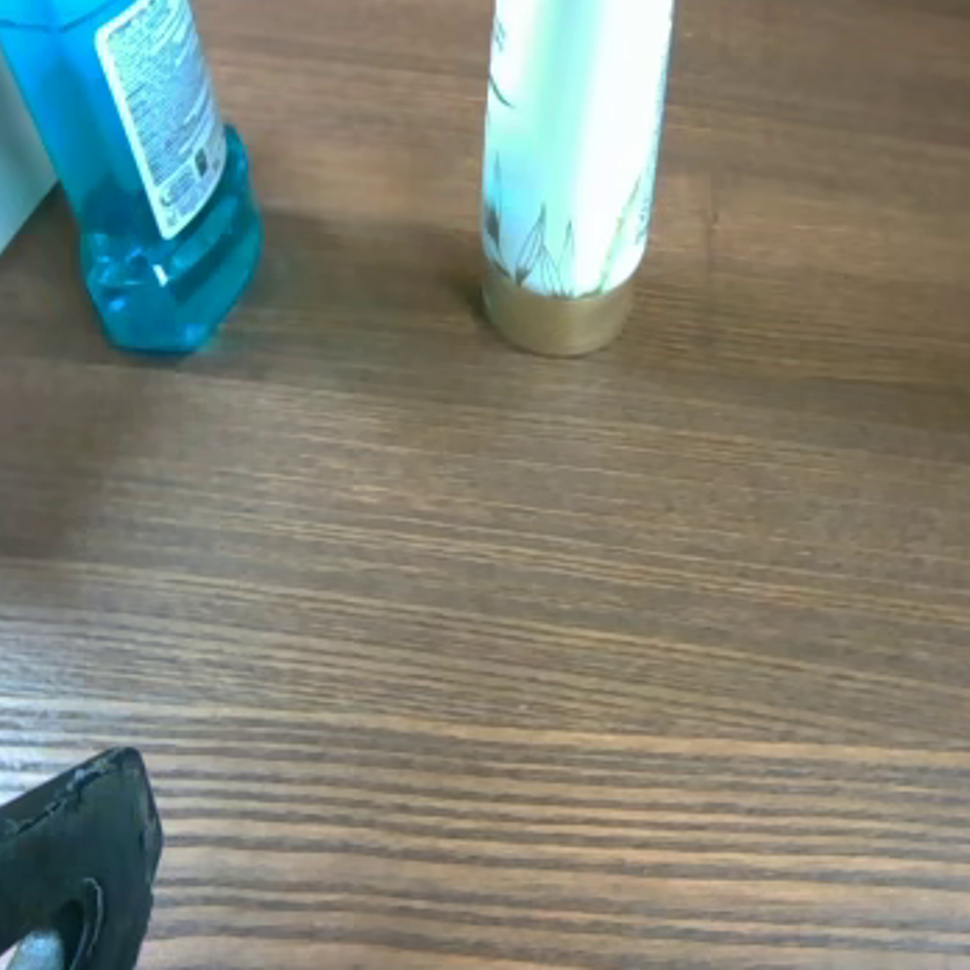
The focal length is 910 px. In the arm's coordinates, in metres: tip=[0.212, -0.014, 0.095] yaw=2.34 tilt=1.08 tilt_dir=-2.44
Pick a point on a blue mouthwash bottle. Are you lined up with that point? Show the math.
Blue mouthwash bottle: pixel (93, 23)
Spot straight below the gripper: (540, 962)
Gap right in the image ≈ -0.111 m
Gap up in the image ≈ 0.159 m
Image right, in the arm's axes = (cos(yaw), sin(yaw)) = (cos(2.34), sin(2.34)) = (-0.696, 0.718)
Image up, in the arm's axes = (-sin(yaw), cos(yaw)) = (-0.718, -0.696)
Move = gap right * image right + gap up * image up = -0.111 * (-0.696, 0.718) + 0.159 * (-0.718, -0.696) = (-0.037, -0.190) m
Target = tip + move = (0.212, -0.014) + (-0.037, -0.190) = (0.175, -0.204) m
Distance to move = sqrt((-0.037)^2 + (-0.190)^2) = 0.194 m
Lined up (within 0.02 m)? 0.194 >= 0.02, so no
